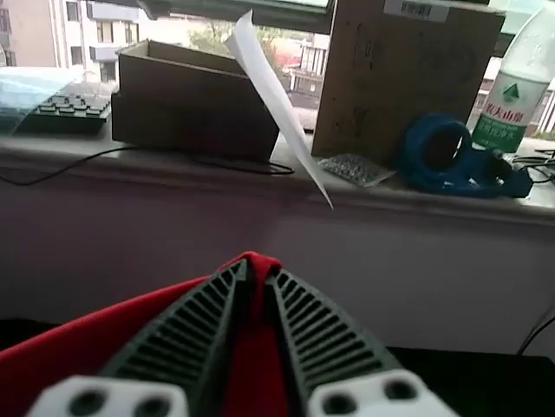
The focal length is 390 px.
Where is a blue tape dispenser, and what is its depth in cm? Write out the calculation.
Pixel: (438, 161)
Opposite edges: (407, 131), (493, 197)
Size in the image = sqrt((493 - 407)^2 + (197 - 131)^2) = 108 px
Real size ≈ 12.9 cm
Depth = focal length * real size / size in the image = 390 * 12.9 / 108 = 46.6 cm
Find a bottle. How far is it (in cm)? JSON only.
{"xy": [526, 73], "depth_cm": 47.9}
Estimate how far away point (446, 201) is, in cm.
46.2
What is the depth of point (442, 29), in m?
0.433
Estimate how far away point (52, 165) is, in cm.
41.7
